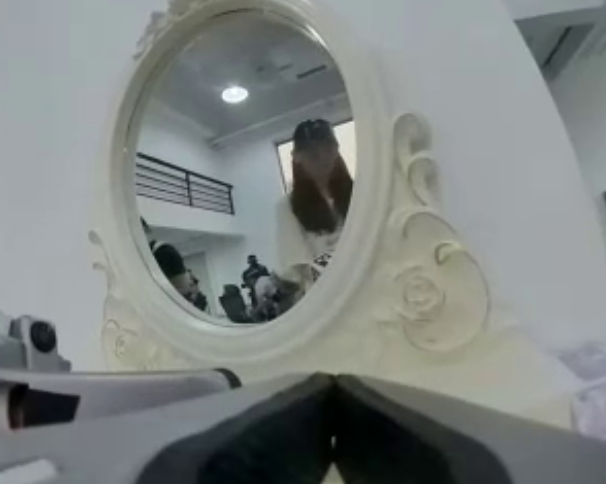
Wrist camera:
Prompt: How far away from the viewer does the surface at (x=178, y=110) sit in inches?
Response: About 22.2 inches

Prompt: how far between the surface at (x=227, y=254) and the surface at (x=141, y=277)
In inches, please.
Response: About 6.8 inches

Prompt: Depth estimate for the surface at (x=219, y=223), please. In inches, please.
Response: About 20.6 inches

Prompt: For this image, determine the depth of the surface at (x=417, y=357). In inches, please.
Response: About 14.5 inches

